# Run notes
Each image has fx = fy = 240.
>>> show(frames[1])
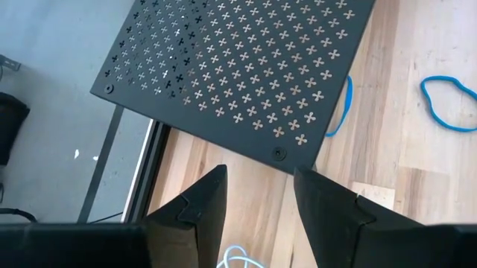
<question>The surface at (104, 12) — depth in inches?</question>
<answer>70.9 inches</answer>
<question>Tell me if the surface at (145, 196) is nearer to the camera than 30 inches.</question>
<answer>Yes</answer>
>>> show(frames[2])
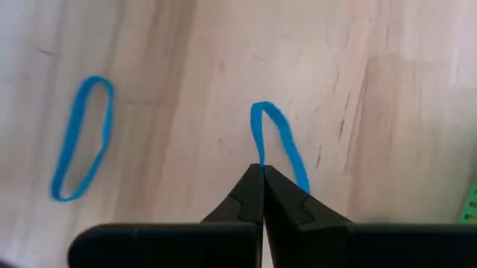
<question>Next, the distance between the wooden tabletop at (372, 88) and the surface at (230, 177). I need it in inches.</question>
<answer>3.9 inches</answer>
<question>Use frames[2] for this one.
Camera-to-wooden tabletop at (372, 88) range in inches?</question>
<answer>5.5 inches</answer>
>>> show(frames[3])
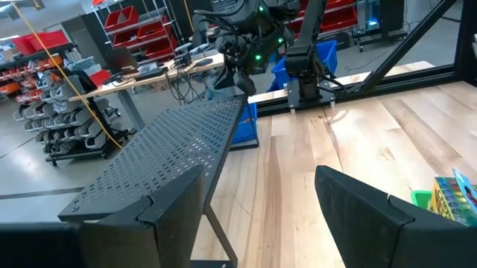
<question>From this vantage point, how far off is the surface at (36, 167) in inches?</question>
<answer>122.1 inches</answer>
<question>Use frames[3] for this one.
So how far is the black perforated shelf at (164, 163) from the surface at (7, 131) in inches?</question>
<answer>197.8 inches</answer>
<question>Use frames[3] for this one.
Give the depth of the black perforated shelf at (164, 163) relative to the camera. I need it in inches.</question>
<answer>14.2 inches</answer>
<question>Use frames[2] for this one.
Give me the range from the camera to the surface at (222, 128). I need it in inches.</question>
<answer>5.8 inches</answer>
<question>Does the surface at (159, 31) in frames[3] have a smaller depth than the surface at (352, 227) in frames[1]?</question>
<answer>No</answer>
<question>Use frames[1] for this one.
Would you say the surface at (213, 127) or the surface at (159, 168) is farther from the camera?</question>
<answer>The surface at (159, 168)</answer>
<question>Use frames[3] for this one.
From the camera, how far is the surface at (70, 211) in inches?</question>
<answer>12.6 inches</answer>
